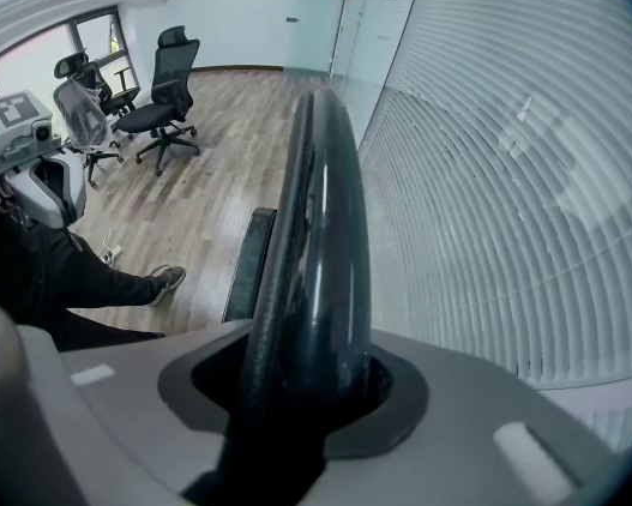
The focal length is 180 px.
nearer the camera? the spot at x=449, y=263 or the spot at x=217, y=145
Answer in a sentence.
Comparing the spot at x=449, y=263 with the spot at x=217, y=145, the nearer to the camera is the spot at x=449, y=263.
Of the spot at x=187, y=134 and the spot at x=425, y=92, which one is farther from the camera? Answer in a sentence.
In this photo, of the spot at x=425, y=92 and the spot at x=187, y=134, the more distant one is the spot at x=187, y=134.
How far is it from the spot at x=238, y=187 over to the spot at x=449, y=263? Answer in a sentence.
From the spot at x=238, y=187 to the spot at x=449, y=263 it is 4.4 ft.
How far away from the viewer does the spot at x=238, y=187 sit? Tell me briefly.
The spot at x=238, y=187 is at a depth of 4.0 ft.
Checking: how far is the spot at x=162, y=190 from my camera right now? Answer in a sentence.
The range from the camera to the spot at x=162, y=190 is 3.6 ft.
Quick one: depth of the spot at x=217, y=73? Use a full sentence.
The distance between the camera and the spot at x=217, y=73 comes out to 6.6 ft.
